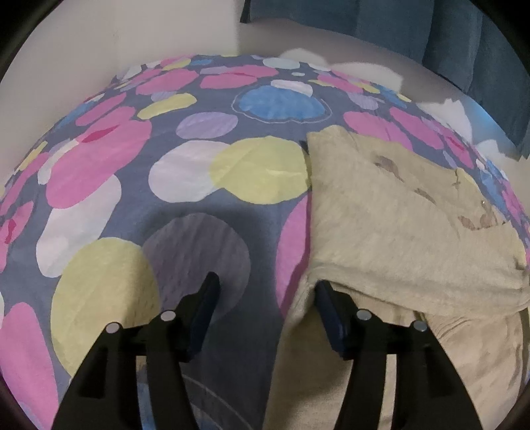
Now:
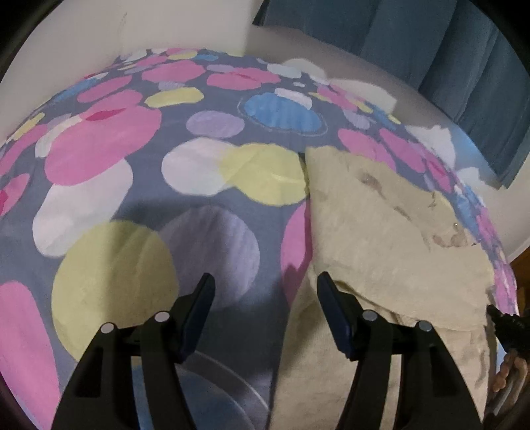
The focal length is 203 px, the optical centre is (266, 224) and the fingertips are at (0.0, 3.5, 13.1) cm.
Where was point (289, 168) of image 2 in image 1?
[288, 160]
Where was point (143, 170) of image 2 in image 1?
[131, 183]
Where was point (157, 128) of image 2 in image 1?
[147, 139]
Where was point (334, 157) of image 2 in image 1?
[340, 141]
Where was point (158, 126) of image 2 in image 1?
[148, 137]
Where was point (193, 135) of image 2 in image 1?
[183, 140]
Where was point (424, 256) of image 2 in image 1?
[452, 242]
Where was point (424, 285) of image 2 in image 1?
[454, 276]
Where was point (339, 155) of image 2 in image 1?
[345, 138]
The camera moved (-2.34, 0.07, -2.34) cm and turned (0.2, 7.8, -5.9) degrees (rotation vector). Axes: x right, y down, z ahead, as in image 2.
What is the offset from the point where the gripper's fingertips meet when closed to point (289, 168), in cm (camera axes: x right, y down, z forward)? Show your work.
Match in image 1: (288, 160)
Lens distortion: small
Corrected for the turn = (288, 160) rotated by (-0.2, -7.8, 5.9) degrees = (267, 162)
Disparity in x = 267 - 289 = -22 px
Pixels from centre = 267 - 266 = 1 px
Depth = (focal length * move right - pixels from centre * move ahead) / disparity = (203 * (-2.34) - 1 * (-2.34)) / (-22) = (-475.02 - (-2.34)) / (-22) = -472.68 / (-22) = 21.5 cm
Right of the camera: about 2.6 cm
Down from the camera: about -6.2 cm
Offset = (right, down, depth) - fingertips = (2.6, -6.2, 21.5) - (0.0, 3.5, 13.1) = (2.6, -9.7, 8.4) cm
Between the fingers? no
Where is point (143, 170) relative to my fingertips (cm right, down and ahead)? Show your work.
Match in image 1: (131, 183)
Lens distortion: too large to triangulate
Depth by eye: about 15.7 cm
Right of the camera: about -11.3 cm
Down from the camera: about -5.0 cm
Offset = (right, down, depth) - fingertips = (-11.3, -5.0, 15.7) - (0.0, 3.5, 13.1) = (-11.3, -8.5, 2.6) cm
Between the fingers? no
